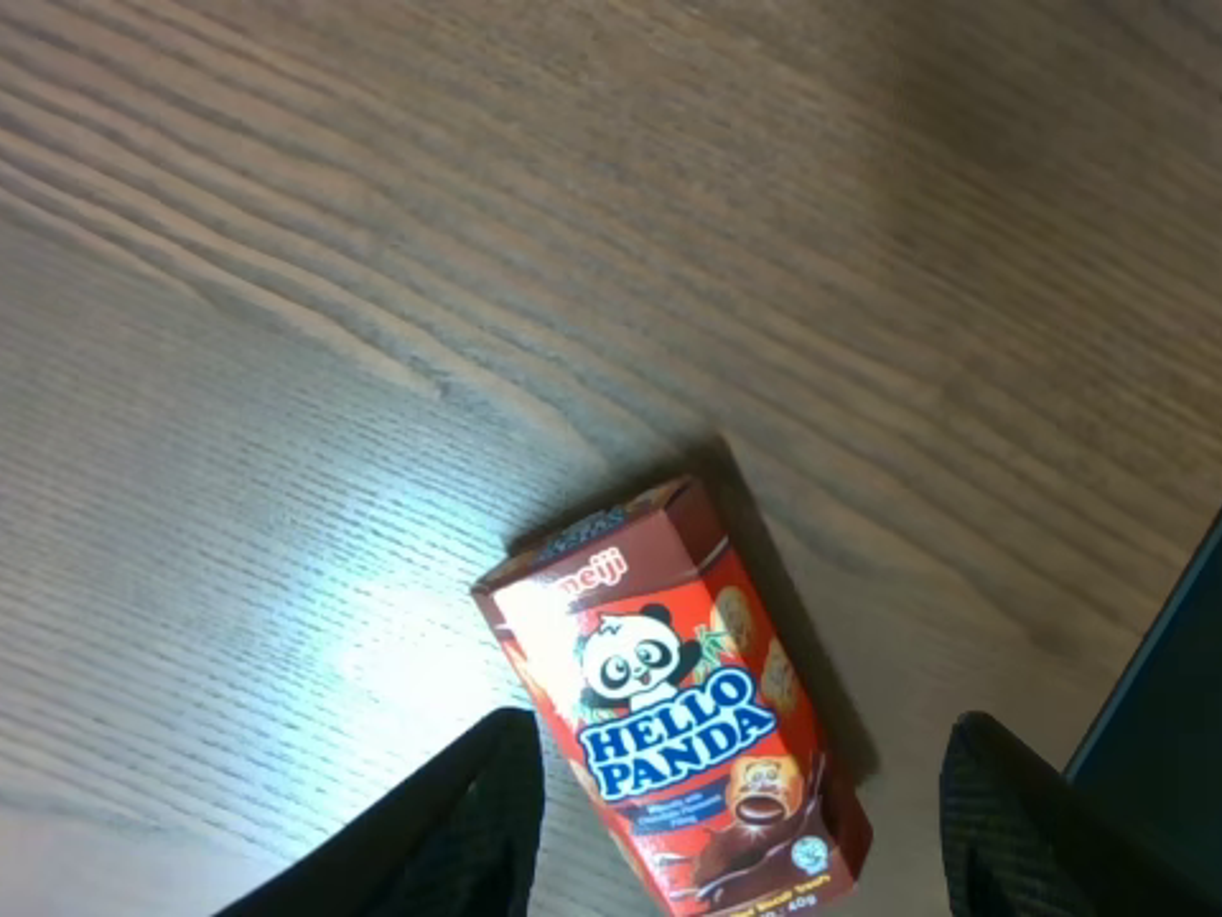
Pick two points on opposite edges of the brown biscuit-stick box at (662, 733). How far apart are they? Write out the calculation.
Actual size ~ 7.3 cm
Endpoints: (580, 776), (790, 667)
Apparent size = sqrt((790 - 580)**2 + (776 - 667)**2) = 237 px
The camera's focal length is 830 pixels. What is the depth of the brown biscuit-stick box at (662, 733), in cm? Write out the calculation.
Depth = focal length * actual size / apparent size = 830 * 7.3 / 237 = 25.6 cm
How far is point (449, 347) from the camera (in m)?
0.27
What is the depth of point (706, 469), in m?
0.28
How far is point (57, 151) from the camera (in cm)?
24.7
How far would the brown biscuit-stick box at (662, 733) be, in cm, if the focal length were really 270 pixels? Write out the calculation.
Depth = focal length * actual size / apparent size = 270 * 7.3 / 237 = 8.3 cm
